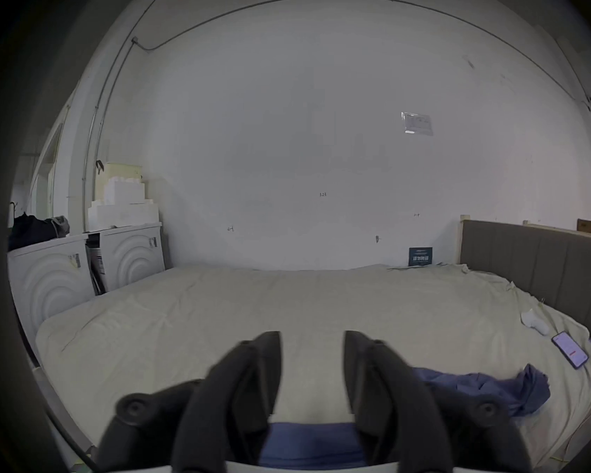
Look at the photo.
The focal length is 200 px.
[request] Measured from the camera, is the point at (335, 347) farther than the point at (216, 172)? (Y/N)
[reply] N
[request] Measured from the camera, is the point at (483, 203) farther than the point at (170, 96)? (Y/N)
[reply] N
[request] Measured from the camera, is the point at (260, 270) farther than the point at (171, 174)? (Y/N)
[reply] N
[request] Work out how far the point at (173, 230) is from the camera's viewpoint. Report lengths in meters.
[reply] The camera is 1.46 metres from the point at (173, 230).
